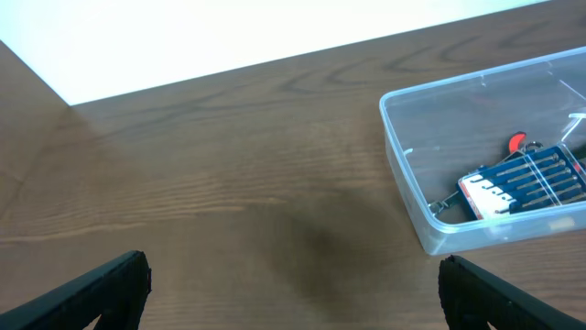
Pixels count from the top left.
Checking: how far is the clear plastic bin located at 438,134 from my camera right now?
0.429 m, roughly.

